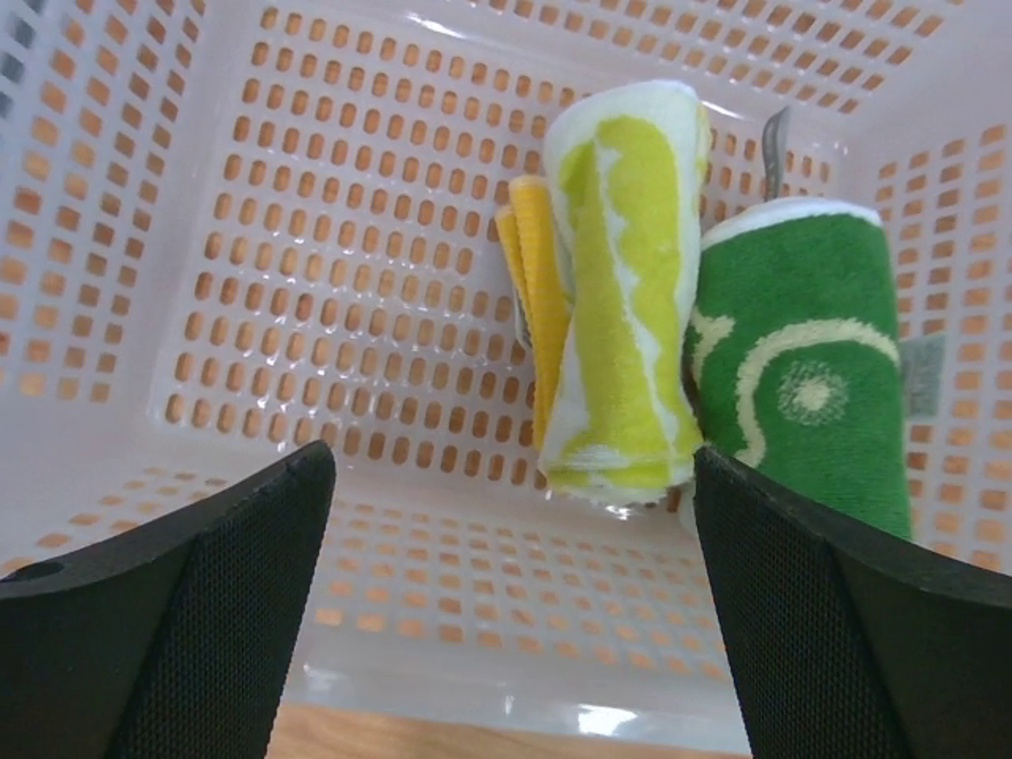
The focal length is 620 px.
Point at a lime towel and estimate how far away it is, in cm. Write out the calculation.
Pixel: (626, 151)
Opposite edges: (623, 502), (627, 86)
Span in the image = sqrt((627 - 623)^2 + (502 - 86)^2) = 416 px
Real span: about 13.8 cm
Distance from the camera = focal length * real span / span in the image = 620 * 13.8 / 416 = 20.6 cm
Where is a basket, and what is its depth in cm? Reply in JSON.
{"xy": [250, 260], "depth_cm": 23.6}
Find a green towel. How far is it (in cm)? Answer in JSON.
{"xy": [792, 351], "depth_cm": 19.9}
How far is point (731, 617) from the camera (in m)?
0.12
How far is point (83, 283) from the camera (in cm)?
19.6
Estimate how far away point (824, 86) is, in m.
0.25
